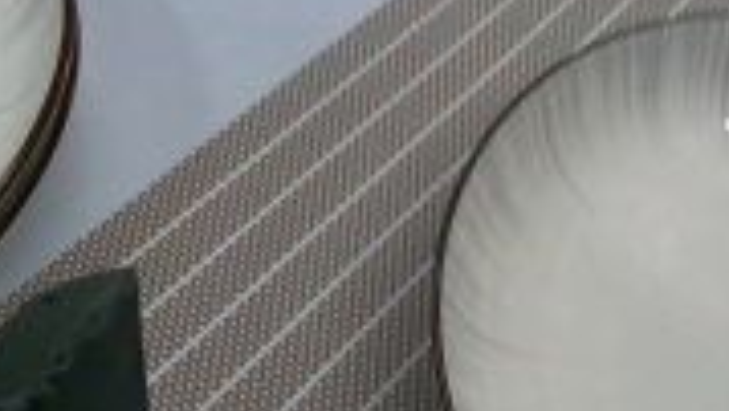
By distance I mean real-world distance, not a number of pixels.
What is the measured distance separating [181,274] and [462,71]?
9.7cm

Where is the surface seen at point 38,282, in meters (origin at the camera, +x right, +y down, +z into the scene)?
(-0.073, 0.018, 0.198)

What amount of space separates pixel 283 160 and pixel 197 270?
38 millimetres

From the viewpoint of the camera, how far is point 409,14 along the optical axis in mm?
257

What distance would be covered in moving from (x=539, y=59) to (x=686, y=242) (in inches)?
2.74

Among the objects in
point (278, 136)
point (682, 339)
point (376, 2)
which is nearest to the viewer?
point (682, 339)

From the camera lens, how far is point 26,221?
20.8cm

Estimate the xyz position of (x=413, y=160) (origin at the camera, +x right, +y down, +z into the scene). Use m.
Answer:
(0.013, -0.011, 0.228)

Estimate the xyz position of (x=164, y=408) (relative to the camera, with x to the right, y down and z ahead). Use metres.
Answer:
(-0.042, 0.043, 0.185)

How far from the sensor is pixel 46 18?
0.198 metres

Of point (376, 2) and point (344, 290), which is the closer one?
point (344, 290)

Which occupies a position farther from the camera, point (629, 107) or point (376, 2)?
point (376, 2)

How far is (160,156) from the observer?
221 mm

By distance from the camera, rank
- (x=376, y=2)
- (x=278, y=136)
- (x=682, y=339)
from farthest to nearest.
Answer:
(x=376, y=2), (x=278, y=136), (x=682, y=339)

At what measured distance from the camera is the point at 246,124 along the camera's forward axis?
0.754 ft

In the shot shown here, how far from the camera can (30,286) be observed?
198 mm

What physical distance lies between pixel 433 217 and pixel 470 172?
3.4 centimetres

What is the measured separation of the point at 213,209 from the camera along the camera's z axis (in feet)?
0.702

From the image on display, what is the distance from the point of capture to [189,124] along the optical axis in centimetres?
22.8

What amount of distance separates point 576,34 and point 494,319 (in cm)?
10.8

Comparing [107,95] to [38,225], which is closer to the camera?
[38,225]

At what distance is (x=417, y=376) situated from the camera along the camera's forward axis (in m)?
0.194

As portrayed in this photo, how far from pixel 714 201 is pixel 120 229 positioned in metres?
0.145
